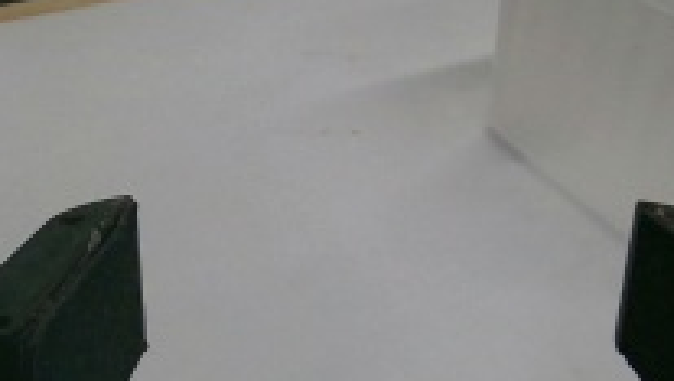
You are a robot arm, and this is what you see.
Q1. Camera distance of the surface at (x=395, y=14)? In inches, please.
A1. About 17 in from the camera.

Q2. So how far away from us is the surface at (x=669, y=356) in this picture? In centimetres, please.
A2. Looks like 9 cm.

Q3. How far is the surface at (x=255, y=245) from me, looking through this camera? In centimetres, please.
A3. Close to 26 cm.

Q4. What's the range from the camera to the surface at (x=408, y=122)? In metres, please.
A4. About 0.33 m from the camera.

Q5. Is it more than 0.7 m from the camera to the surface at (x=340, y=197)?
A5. no

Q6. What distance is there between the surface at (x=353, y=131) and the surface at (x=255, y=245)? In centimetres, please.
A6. I'd say 9 cm.

